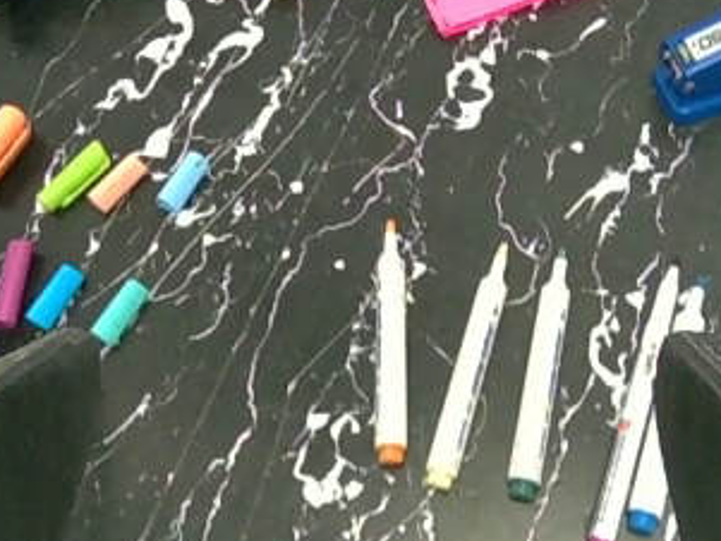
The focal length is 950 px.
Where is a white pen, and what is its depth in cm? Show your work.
Pixel: (451, 441)
Edges: (436, 490), (502, 244)
Span in pixels = √((502 - 436)² + (490 - 244)²) = 255 px
Actual span ≈ 11.2 cm
Depth = focal length × actual span / span in pixels = 950 × 11.2 / 255 = 41.7 cm
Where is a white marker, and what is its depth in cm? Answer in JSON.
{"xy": [391, 365], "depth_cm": 40.1}
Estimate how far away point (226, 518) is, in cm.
38.7
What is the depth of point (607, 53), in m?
0.473
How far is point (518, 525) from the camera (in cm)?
37.3
